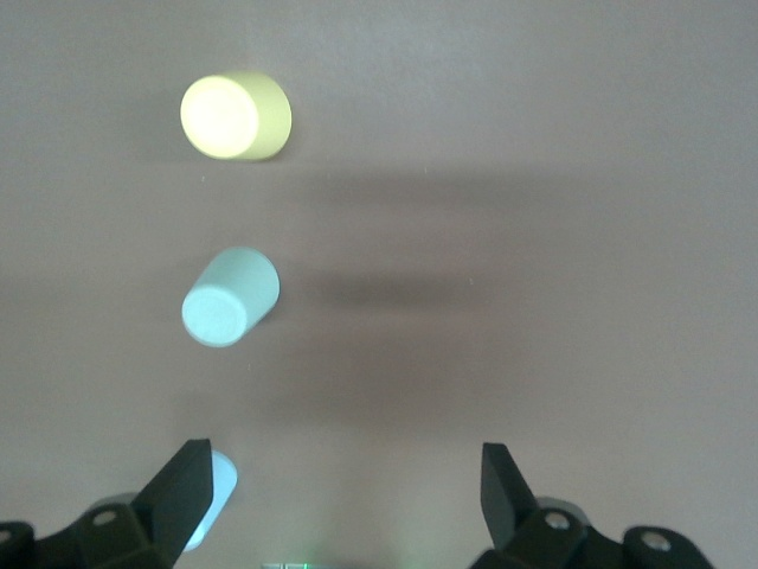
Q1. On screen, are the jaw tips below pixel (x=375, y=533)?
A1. No.

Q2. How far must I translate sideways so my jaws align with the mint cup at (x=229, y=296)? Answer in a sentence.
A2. The off-center distance of the mint cup at (x=229, y=296) from the gripper centerline is 11.4 centimetres to the left.

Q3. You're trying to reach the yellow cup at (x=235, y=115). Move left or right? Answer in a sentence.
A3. With respect to the fingers, the yellow cup at (x=235, y=115) is located on the left.

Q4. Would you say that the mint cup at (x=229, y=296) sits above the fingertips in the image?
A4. Yes.

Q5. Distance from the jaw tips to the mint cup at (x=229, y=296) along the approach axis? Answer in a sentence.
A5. Projected onto the approach axis, the distance from the fingertips to the mint cup at (x=229, y=296) comes to 22.1 centimetres.

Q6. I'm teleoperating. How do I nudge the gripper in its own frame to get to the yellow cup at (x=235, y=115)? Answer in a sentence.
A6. It's 9.4 centimetres to the left, 16.3 centimetres up and 18.8 centimetres forward.

